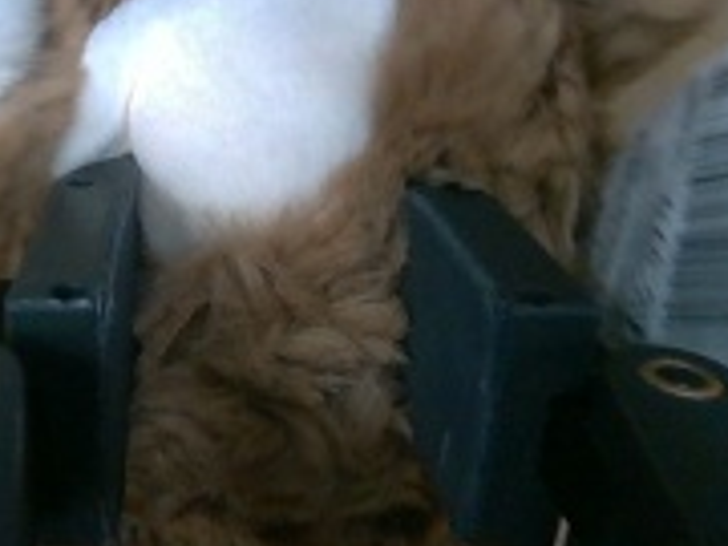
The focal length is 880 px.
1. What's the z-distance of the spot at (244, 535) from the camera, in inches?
3.4 inches
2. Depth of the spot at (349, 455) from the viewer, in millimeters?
89 millimeters
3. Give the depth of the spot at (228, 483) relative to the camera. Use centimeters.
8.6 centimeters
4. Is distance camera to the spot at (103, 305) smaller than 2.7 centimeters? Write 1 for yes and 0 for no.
0
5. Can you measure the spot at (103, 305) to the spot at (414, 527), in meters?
0.042 meters
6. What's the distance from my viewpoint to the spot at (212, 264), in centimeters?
8.3 centimeters
